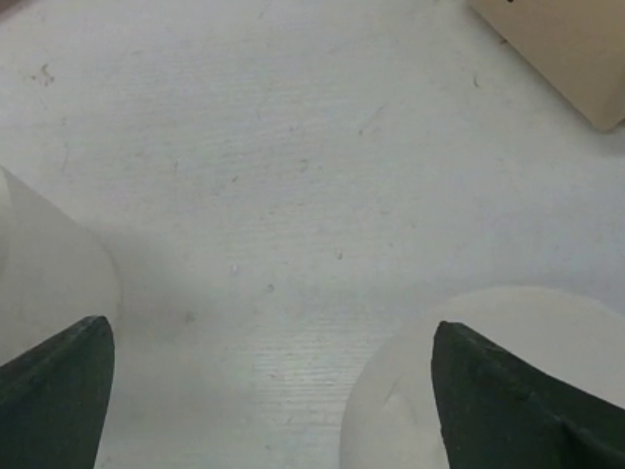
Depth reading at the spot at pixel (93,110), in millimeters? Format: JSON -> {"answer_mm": 386}
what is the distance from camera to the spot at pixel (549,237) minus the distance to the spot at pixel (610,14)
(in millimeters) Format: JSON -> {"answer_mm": 56}
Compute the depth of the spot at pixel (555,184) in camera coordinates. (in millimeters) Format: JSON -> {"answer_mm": 327}
